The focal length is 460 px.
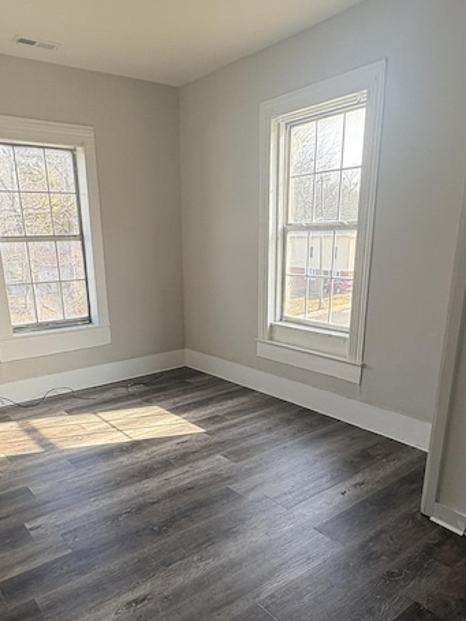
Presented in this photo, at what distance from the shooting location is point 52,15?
3.19m

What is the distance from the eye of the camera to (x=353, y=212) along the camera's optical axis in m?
3.47

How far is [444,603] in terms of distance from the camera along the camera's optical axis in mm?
1680

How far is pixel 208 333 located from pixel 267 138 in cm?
185

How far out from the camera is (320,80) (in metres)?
3.52

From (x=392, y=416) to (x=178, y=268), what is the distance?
2.74 meters

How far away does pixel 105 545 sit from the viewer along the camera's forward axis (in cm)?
202

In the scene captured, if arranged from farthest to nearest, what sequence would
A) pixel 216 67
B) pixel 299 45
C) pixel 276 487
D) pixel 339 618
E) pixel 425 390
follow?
pixel 216 67 > pixel 299 45 > pixel 425 390 > pixel 276 487 > pixel 339 618

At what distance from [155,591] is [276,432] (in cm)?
171

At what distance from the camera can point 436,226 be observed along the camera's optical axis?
2939mm

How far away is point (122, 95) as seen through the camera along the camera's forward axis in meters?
4.47

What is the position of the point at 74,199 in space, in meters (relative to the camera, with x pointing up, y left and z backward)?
(0.94, 1.44, -4.34)

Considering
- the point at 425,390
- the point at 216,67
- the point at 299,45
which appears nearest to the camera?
the point at 425,390

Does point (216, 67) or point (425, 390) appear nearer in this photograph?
point (425, 390)

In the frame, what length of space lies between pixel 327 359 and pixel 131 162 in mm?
2582

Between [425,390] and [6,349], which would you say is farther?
[6,349]

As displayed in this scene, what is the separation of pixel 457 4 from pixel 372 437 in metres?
2.49

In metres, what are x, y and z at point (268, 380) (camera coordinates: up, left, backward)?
(-0.67, -0.31, -4.13)

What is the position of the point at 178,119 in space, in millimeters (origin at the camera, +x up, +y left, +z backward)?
(1762, 549, -4871)

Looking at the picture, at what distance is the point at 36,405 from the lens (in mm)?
3932

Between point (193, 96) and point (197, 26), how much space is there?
1.22 m

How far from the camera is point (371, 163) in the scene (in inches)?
127

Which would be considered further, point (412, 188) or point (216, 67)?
point (216, 67)
